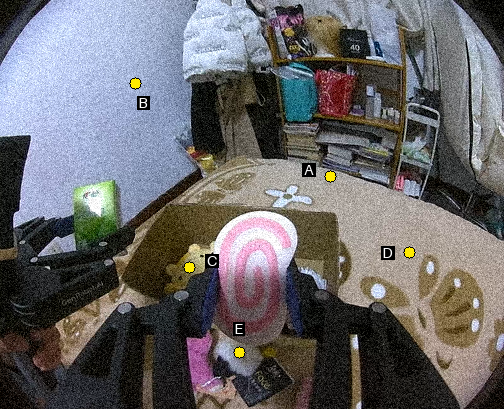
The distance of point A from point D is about 28.1 centimetres.
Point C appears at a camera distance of 26.6 centimetres.
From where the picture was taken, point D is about 26.1 centimetres away.
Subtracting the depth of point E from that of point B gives 62.0 centimetres.
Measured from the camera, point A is 47.4 centimetres away.
